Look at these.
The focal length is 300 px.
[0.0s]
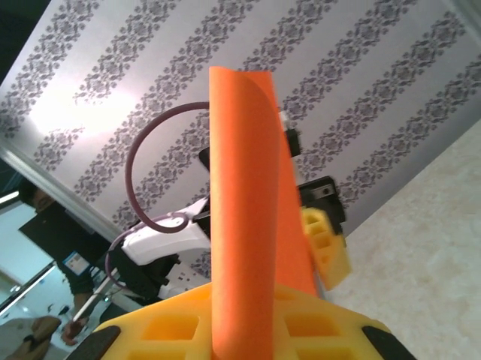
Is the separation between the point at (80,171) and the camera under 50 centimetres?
No.
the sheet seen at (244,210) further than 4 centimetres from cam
Yes.
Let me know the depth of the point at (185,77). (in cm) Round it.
73
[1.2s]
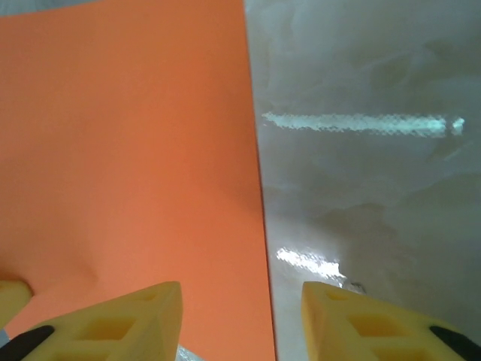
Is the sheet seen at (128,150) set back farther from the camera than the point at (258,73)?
Yes.
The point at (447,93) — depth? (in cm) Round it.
7
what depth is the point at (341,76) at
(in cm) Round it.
9
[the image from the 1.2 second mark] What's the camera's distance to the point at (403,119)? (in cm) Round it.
8
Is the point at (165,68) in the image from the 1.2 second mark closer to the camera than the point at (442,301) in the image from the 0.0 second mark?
Yes.
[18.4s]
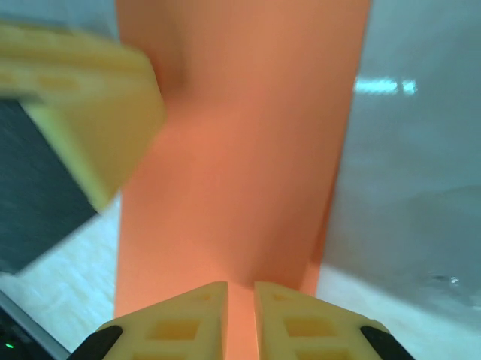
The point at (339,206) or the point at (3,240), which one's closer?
point at (3,240)
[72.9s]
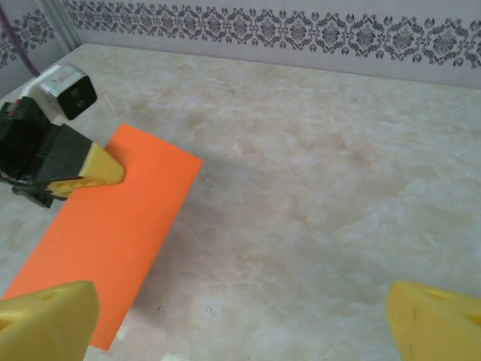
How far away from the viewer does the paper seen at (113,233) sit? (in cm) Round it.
25
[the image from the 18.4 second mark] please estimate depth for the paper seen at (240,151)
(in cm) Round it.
11
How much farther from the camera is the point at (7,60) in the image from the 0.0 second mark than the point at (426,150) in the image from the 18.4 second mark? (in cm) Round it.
81
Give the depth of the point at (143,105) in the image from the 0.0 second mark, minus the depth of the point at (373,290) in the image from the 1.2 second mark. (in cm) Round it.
65
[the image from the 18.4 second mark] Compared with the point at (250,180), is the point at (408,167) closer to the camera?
Yes.
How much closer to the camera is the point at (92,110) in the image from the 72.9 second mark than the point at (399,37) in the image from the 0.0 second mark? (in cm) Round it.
14
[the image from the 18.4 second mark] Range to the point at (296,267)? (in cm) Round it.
11
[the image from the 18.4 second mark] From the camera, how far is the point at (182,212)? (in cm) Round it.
13
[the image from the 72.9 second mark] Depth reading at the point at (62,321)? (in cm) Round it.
8
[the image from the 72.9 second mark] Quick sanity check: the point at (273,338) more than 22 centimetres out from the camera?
Yes.
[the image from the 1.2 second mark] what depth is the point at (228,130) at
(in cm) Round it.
12
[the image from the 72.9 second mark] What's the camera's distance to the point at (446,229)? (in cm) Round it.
34
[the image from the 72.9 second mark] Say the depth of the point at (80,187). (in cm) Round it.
26
